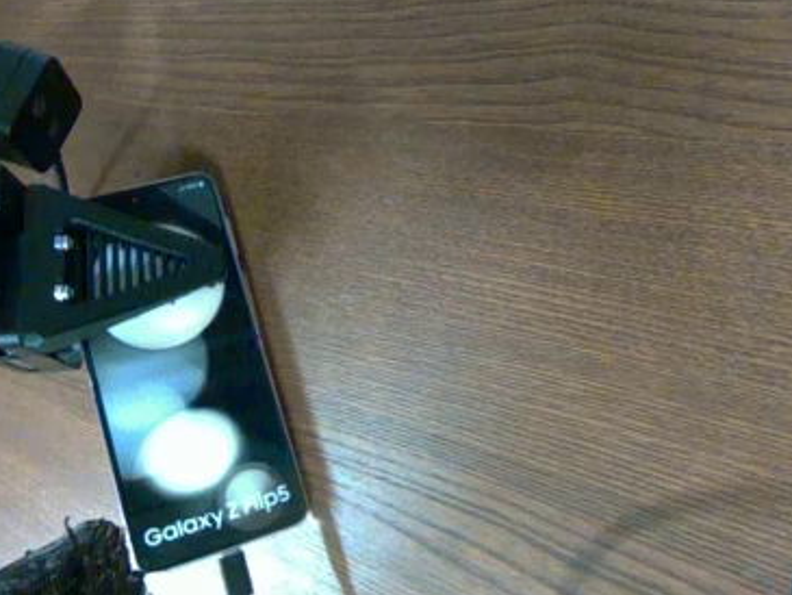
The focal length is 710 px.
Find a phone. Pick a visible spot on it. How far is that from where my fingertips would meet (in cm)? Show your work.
Where the fingertips would meet: pixel (471, 565), depth ≈ 9.5 cm
Phone: pixel (207, 472), depth ≈ 30.5 cm
Ahead = object depth - fingertip depth = 30.5 - 9.5 = 21.0 cm
Right of the fingertips ≈ -11.5 cm
Down from the fingertips ≈ 3.7 cm
Distance = √(ahead² + right² + down²) = √(21.0² + (-11.5)² + 3.7²) = 24.2 cm
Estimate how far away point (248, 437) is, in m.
0.306
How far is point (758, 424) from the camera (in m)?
0.203
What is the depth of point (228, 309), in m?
0.313
